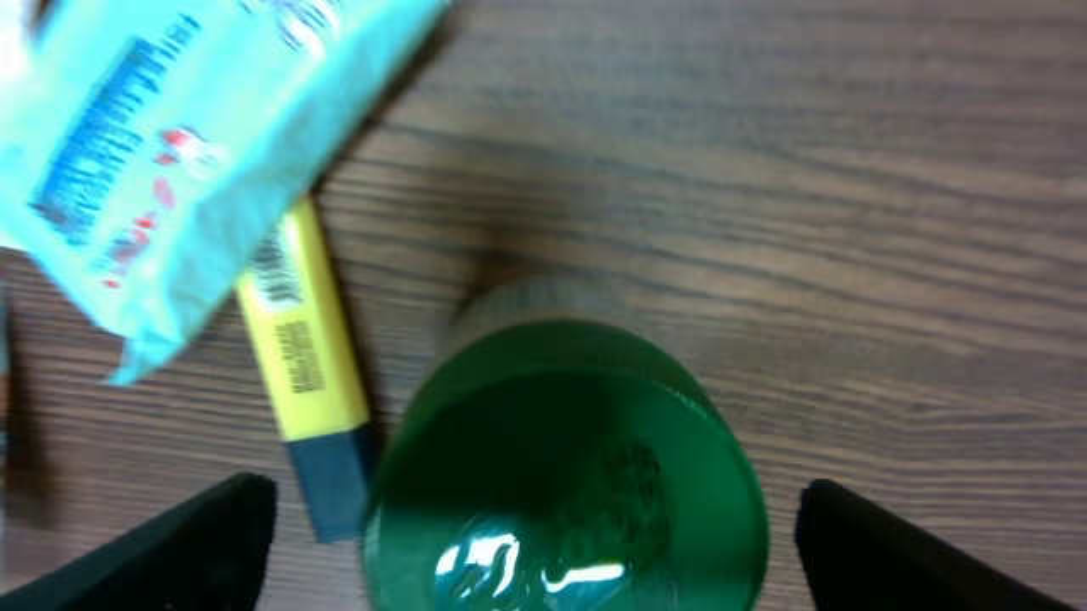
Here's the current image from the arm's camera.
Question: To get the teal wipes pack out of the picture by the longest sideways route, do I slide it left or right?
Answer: Right

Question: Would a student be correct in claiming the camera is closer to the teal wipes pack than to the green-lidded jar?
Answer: No

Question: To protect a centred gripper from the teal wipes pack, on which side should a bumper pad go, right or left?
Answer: Left

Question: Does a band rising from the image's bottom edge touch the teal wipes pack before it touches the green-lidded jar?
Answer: No

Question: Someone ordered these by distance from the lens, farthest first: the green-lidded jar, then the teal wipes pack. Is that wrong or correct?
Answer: Wrong

